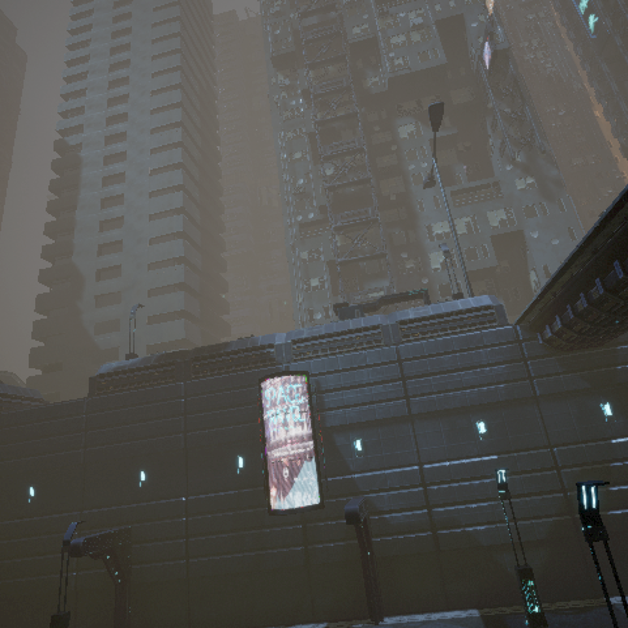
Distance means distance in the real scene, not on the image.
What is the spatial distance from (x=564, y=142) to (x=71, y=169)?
71.2m

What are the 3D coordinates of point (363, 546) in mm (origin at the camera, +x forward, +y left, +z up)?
(18196, -2181, -10128)

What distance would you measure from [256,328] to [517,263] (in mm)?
44313

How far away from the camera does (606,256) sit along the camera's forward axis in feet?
41.9

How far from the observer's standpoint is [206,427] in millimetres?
22569

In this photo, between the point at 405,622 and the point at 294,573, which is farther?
the point at 294,573

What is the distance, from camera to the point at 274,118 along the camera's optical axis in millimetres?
50979

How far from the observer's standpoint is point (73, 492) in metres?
23.1

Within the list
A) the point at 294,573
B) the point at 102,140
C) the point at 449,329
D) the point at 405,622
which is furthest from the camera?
the point at 102,140

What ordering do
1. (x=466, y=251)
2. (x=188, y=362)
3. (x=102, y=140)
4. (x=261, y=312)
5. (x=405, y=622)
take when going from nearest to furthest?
(x=405, y=622) < (x=188, y=362) < (x=466, y=251) < (x=102, y=140) < (x=261, y=312)

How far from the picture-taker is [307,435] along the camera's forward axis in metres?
21.5

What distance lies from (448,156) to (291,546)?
127 ft

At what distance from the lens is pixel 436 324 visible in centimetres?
2227

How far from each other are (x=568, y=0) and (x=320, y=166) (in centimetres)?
4742

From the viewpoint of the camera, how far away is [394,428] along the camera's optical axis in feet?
68.1

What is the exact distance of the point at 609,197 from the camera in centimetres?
5972

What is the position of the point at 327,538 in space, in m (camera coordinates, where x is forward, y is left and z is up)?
(19.65, -0.63, -10.54)

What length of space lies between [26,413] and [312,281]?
24.1 m

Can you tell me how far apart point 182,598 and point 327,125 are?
41140 millimetres

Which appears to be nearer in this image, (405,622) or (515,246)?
(405,622)

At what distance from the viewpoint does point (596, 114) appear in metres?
66.4

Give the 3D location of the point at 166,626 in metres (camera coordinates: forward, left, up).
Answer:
(20.11, 6.98, -14.82)

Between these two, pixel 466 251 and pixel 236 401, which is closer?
pixel 236 401
